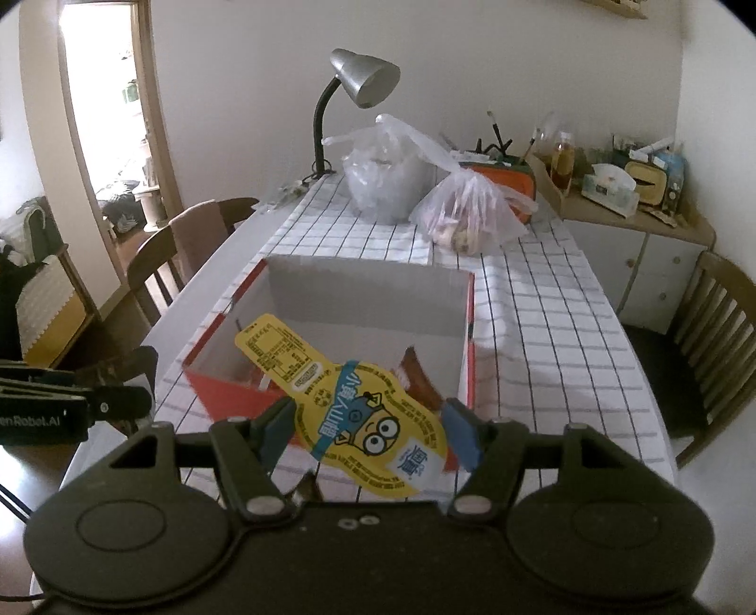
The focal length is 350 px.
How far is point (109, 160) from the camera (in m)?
2.283
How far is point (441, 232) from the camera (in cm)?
65.8
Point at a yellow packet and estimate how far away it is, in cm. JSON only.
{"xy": [359, 412], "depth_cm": 14.3}
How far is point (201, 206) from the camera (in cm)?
84.6
